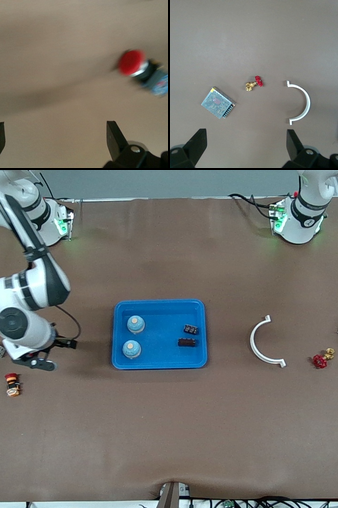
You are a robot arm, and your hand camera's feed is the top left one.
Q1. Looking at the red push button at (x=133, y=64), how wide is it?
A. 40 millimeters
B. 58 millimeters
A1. A

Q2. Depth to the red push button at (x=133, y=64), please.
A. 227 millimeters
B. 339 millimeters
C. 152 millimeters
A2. A

